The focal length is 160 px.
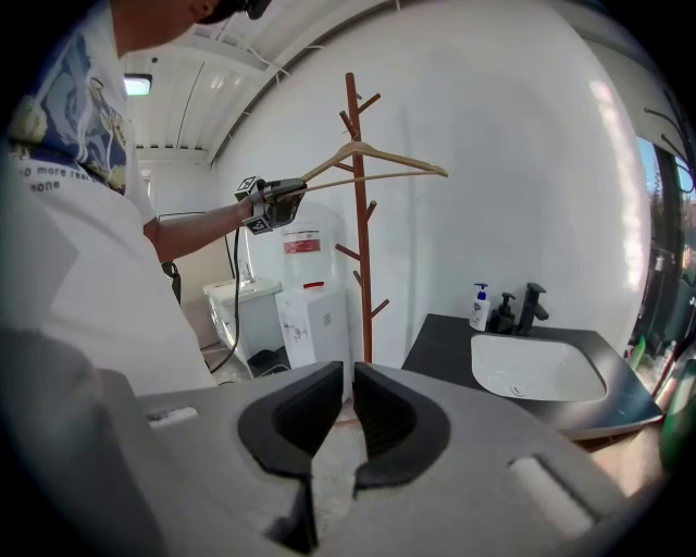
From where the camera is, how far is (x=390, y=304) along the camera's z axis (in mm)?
805

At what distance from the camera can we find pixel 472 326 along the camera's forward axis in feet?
1.671

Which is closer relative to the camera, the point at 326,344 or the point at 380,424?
the point at 380,424

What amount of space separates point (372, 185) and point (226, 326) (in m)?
1.562

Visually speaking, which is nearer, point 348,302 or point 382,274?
point 382,274

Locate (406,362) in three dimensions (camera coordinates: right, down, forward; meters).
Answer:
(0.153, 0.224, 0.408)

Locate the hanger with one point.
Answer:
(375, 162)

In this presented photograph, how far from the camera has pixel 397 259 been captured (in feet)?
2.403

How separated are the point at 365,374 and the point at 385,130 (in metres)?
0.919

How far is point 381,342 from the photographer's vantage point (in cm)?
89.4

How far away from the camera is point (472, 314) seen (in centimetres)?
51.0

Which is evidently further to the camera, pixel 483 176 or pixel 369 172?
pixel 369 172

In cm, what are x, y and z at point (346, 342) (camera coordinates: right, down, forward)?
(-2.2, 38.8, 99.7)

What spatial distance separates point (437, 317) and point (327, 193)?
0.850 meters

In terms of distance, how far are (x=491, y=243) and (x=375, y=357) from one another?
83.9cm

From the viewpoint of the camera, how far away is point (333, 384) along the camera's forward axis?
0.090 metres

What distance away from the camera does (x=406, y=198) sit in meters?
0.642

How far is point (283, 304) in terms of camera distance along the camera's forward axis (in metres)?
0.853
